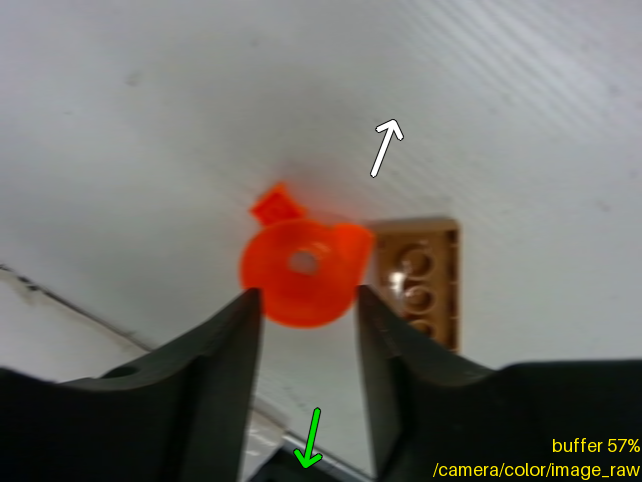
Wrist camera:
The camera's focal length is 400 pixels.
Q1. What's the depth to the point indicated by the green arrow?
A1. 226 millimetres

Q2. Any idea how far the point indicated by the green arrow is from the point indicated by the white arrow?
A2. 193 millimetres

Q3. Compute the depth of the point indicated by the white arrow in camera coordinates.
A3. 148 millimetres

